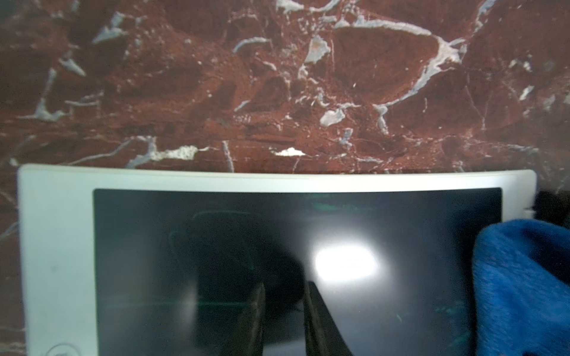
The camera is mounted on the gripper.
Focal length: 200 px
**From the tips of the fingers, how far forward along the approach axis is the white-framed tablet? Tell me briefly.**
Something like 1.3 cm.

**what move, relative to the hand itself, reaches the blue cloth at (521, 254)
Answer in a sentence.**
It needs 11.2 cm to the right, 1.5 cm up and 0.7 cm forward.

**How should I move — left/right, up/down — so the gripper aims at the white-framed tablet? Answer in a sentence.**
Shift 9.8 cm to the left and 4.3 cm up.

